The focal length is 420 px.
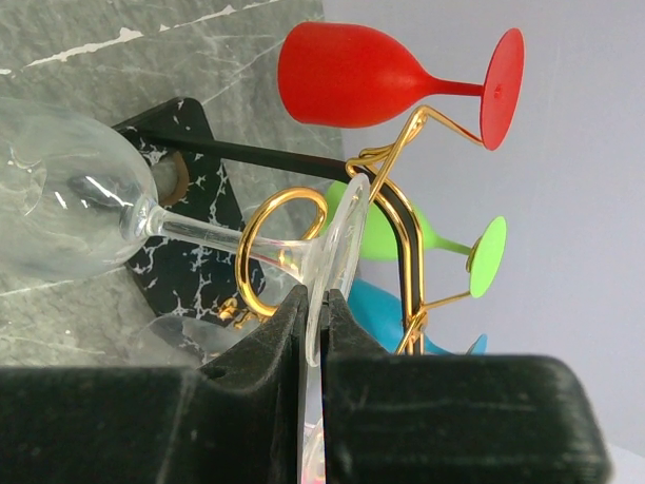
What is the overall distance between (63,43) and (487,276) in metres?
0.41

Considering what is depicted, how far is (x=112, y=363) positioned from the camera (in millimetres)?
426

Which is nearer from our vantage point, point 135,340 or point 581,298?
point 135,340

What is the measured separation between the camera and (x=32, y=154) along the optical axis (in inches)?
5.84

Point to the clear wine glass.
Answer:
[62,199]

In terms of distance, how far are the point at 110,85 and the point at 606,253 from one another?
576 millimetres

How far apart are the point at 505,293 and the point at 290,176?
36.9 centimetres

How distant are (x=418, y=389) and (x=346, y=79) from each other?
30.8cm

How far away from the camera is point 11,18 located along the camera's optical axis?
0.30 m

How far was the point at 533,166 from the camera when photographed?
1.647ft

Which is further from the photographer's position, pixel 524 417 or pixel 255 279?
pixel 255 279

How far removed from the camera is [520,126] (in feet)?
1.60

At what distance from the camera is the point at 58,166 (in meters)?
0.15

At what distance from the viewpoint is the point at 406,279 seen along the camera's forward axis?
281mm

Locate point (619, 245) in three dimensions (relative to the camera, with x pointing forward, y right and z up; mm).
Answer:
(488, 360, -4)

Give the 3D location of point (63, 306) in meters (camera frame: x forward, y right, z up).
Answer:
(0.375, -0.232, -0.058)

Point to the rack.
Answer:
(267, 210)

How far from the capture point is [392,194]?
255mm

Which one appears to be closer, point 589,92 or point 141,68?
point 141,68
